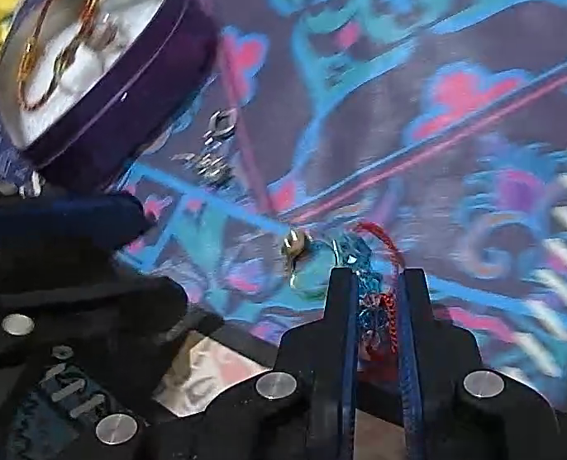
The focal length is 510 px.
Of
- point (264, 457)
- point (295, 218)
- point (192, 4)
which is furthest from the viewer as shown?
point (192, 4)

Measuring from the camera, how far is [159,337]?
0.158m

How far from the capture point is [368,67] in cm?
16.3

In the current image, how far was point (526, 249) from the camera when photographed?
13.2cm

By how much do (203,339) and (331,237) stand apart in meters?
0.051

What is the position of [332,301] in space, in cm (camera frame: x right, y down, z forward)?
(1.0, 1.5, 10.9)

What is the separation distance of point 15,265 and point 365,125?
0.143 metres

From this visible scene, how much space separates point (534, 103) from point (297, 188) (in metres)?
0.080

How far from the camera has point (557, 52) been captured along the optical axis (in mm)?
136

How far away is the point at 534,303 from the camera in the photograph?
0.412ft

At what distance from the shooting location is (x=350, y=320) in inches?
4.05

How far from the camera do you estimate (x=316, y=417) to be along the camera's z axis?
0.262ft

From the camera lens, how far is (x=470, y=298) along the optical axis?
5.23 inches

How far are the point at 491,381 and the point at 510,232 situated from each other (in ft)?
0.229

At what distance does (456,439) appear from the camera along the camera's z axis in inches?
2.82

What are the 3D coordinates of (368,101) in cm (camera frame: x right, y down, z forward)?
(2.7, -4.2, 16.1)

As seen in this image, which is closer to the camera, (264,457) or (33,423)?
(264,457)

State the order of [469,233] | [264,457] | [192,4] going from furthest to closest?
[192,4]
[469,233]
[264,457]

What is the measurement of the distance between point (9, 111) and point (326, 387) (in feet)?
0.630

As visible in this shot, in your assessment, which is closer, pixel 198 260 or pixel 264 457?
pixel 264 457

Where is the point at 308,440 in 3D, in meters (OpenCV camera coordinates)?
(0.003, 0.034, 0.077)

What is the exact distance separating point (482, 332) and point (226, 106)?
0.121 meters

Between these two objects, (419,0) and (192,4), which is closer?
(419,0)
